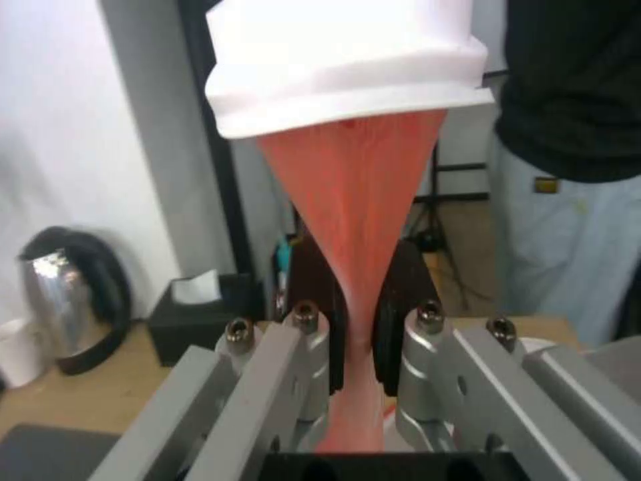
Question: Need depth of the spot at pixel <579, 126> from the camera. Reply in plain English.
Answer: The distance between the lens and the spot at pixel <579, 126> is 27.2 inches.

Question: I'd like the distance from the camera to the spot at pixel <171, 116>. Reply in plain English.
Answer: The depth at the spot at pixel <171, 116> is 27.5 inches.

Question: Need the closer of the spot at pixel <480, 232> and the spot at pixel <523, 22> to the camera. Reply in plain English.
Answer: Between the spot at pixel <480, 232> and the spot at pixel <523, 22>, the one closer to the camera is the spot at pixel <523, 22>.

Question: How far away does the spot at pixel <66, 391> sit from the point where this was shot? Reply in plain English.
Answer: Measured from the camera, the spot at pixel <66, 391> is 26.8 inches away.

